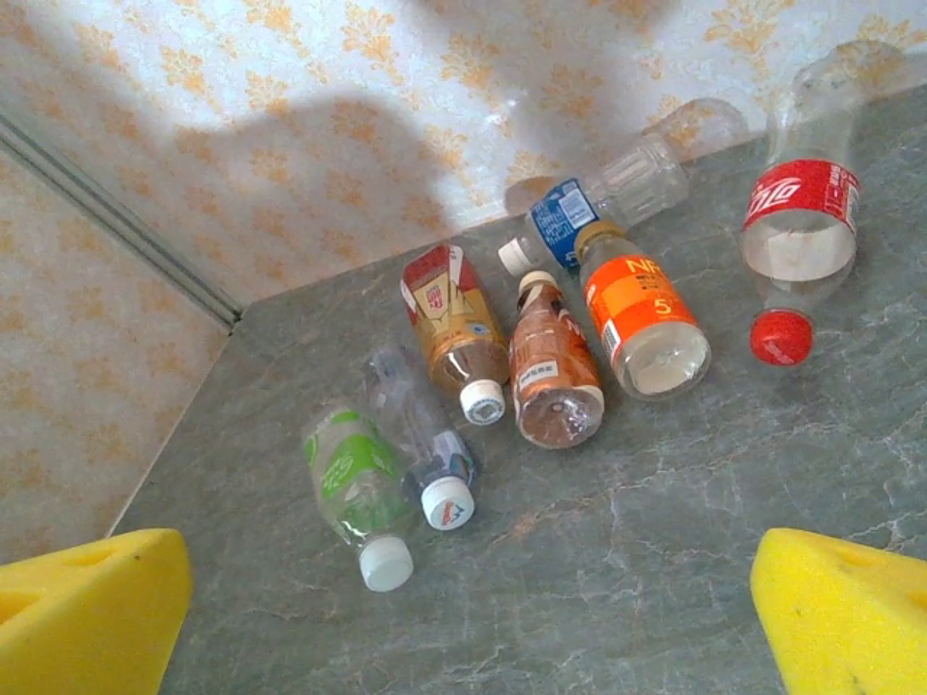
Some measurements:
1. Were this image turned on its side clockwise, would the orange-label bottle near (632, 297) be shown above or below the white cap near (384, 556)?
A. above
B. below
B
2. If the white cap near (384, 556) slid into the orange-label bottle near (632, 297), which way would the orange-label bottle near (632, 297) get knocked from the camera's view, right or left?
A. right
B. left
A
